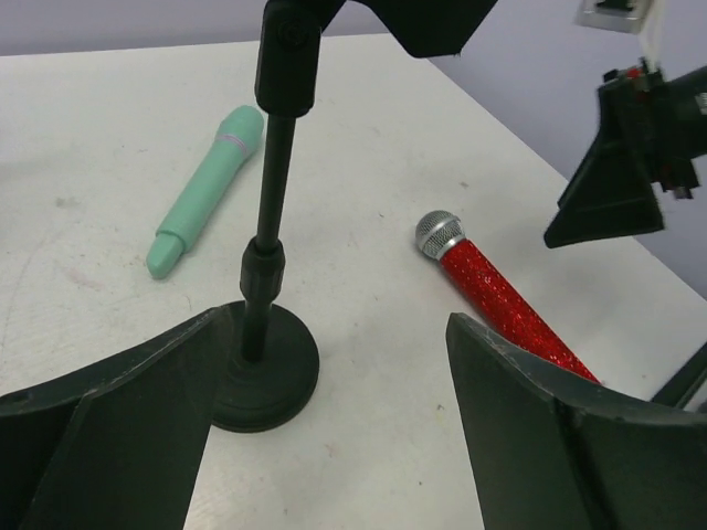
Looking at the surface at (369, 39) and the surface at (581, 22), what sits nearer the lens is the surface at (581, 22).
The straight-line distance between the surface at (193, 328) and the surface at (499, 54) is seven hundred fifty-four millimetres.
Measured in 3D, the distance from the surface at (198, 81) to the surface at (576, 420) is six hundred nineteen millimetres.
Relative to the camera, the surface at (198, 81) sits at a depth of five hundred sixty-nine millimetres.
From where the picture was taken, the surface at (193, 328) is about one hundred twenty-one millimetres away.
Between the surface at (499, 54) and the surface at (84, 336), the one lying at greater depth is the surface at (499, 54).
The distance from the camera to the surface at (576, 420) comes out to sixty-four millimetres.
